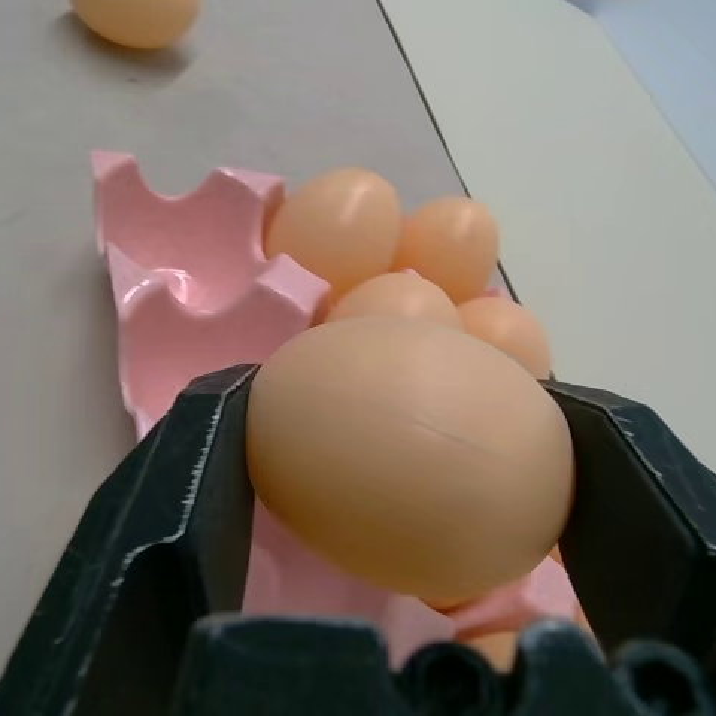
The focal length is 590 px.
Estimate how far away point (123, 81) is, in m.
0.231
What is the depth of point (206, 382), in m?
0.089
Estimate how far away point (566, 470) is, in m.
0.080
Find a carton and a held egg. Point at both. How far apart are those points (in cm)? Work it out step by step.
Carton: pixel (187, 285), depth ≈ 17.3 cm
Held egg: pixel (409, 455), depth ≈ 7.4 cm
Offset across the image ≈ 6.6 cm
Depth offset = 17.3 - 7.4 = 9.9 cm
Distance = √(offset across the image² + depth offset²) = √(6.6² + 9.9²) = 11.9 cm
